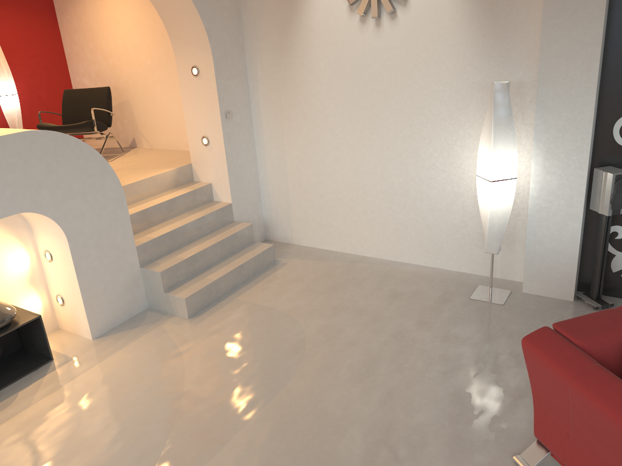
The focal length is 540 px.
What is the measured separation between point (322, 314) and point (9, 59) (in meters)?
5.04

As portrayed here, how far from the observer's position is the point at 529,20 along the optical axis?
409cm

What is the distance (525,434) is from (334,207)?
3082 millimetres

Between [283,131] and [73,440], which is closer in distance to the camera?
[73,440]

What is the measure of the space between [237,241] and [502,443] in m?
3.24

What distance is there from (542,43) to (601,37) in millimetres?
383

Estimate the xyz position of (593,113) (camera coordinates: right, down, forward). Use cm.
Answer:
(204, -86, 390)

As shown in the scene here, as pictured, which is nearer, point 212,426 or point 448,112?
point 212,426

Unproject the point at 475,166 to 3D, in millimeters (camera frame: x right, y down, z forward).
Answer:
(1436, -579, 4689)

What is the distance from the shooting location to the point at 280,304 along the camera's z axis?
4.76 metres

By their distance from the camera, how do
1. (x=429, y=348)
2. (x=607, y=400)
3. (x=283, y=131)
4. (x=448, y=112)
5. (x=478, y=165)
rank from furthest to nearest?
(x=283, y=131), (x=448, y=112), (x=478, y=165), (x=429, y=348), (x=607, y=400)

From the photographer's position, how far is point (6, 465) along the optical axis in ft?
10.3

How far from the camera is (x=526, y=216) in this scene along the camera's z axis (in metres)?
4.60

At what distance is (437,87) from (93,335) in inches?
140

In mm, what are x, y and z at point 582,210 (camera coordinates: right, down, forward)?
(2094, -176, 4159)

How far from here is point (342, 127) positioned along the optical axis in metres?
5.25

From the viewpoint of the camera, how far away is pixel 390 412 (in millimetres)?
3326

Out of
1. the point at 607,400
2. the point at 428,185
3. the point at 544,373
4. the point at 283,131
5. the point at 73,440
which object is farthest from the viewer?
the point at 283,131

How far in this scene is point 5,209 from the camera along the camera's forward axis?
368 centimetres

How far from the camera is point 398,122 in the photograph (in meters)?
4.93

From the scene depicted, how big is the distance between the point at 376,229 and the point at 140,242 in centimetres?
228

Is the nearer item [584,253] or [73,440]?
[73,440]

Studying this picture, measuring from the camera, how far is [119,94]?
6.78m
